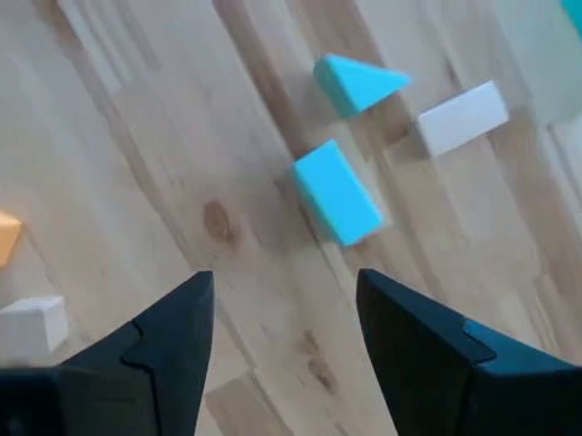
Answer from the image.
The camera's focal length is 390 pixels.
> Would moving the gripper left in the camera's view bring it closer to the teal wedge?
no
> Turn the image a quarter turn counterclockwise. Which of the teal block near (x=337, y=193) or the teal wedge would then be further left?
the teal wedge
